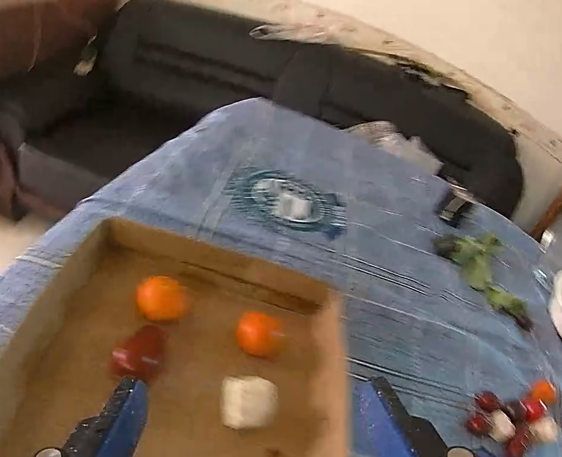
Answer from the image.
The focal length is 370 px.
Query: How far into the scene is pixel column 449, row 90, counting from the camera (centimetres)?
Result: 135.6
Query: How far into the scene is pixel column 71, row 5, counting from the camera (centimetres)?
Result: 115.8
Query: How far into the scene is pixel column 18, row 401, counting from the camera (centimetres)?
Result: 16.5
